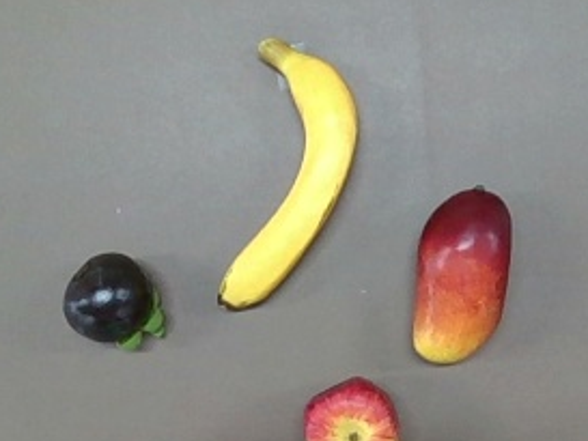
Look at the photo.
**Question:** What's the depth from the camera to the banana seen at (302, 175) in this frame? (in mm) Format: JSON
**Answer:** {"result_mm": 579}

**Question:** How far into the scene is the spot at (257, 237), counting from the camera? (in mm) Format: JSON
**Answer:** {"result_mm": 583}

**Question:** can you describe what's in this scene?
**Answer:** four fruit-like items are spread out on a plain grey surface. there's a curved yellow one, a dark round one with green leafy bits, a red and yellow mango-like one, and a red one partly cut off at the bottom edge.

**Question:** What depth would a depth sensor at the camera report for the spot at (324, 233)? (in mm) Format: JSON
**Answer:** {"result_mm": 609}

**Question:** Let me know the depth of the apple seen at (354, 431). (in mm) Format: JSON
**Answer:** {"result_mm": 546}

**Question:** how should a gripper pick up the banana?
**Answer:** grip it gently across the middle of its curve, with the fingers on either side.

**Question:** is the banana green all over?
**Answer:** no, it's yellow

